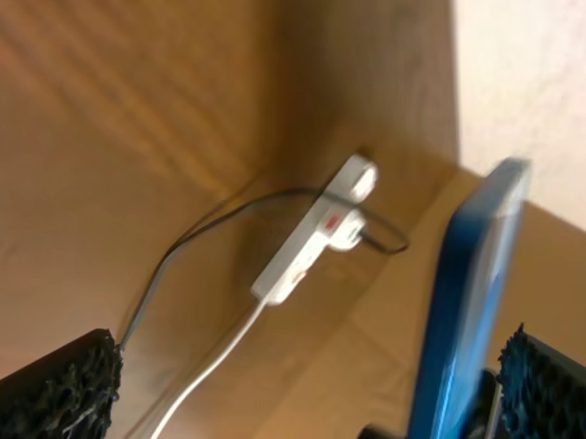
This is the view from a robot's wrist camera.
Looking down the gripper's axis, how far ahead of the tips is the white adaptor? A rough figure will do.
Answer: 35 cm.
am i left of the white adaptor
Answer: Yes.
